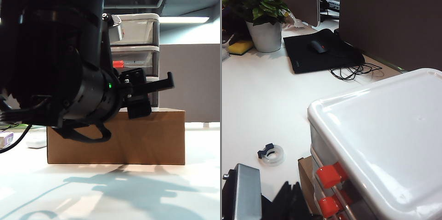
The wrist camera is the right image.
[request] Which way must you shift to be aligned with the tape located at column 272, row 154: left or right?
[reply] left
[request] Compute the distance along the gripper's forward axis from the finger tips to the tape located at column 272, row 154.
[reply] 28.9 cm
